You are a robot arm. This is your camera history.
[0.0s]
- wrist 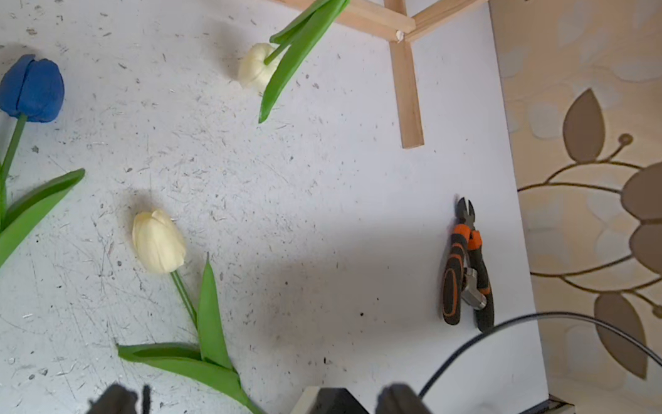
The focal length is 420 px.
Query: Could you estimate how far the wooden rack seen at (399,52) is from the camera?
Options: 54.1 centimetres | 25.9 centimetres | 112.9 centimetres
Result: 54.1 centimetres
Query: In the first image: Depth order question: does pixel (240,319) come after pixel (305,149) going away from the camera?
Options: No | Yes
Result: No
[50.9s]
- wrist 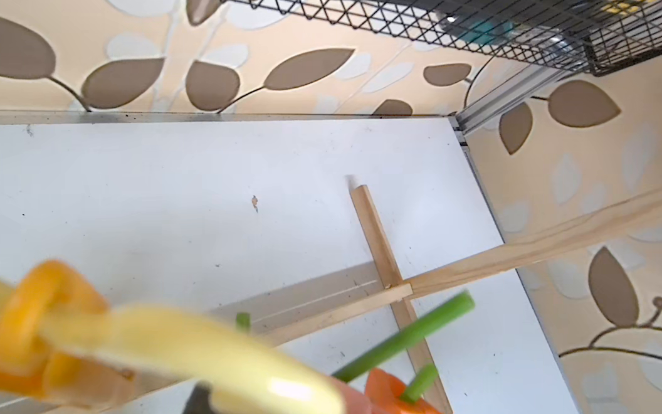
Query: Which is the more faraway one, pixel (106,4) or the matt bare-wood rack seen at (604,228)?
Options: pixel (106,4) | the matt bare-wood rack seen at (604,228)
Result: the matt bare-wood rack seen at (604,228)
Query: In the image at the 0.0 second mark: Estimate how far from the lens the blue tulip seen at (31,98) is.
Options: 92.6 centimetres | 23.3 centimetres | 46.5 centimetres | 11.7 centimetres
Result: 23.3 centimetres
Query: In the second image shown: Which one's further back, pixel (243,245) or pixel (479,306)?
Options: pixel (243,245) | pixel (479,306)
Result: pixel (479,306)
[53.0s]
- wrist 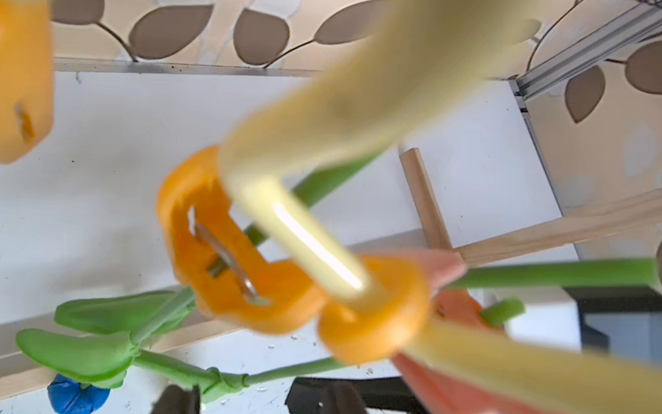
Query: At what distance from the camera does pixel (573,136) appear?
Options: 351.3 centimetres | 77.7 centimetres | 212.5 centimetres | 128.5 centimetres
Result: 77.7 centimetres
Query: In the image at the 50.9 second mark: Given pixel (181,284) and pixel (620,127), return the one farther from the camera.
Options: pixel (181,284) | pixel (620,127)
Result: pixel (620,127)
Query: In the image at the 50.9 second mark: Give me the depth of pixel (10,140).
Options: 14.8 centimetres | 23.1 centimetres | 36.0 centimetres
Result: 36.0 centimetres
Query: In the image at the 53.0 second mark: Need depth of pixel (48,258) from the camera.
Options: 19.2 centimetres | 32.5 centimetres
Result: 32.5 centimetres
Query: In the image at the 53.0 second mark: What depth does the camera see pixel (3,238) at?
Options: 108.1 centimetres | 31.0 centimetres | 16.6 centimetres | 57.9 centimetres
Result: 31.0 centimetres
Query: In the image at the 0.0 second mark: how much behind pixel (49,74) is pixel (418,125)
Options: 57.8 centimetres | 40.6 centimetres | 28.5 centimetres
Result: 28.5 centimetres
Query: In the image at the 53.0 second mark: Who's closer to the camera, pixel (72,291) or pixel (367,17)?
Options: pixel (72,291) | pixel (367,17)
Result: pixel (72,291)
